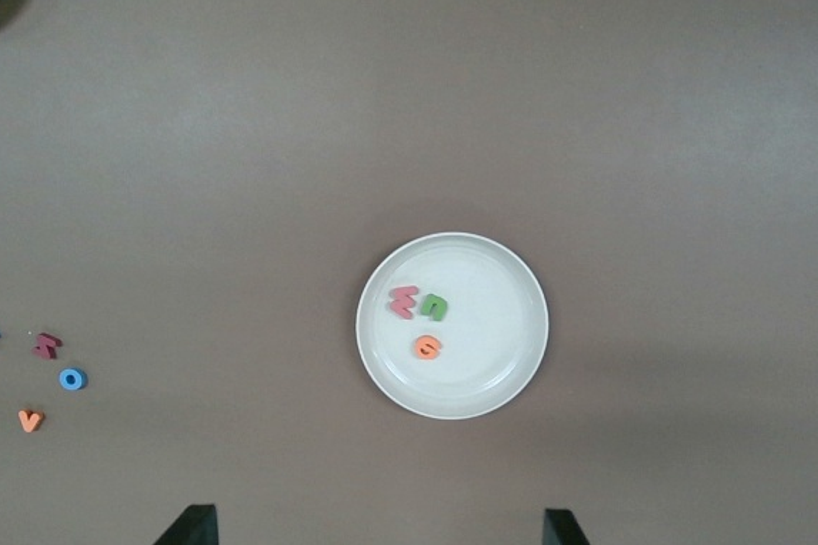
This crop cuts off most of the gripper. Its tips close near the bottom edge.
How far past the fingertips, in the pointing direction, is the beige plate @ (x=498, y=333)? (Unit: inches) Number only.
17.0
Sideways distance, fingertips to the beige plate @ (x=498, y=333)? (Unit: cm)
right: 9.7
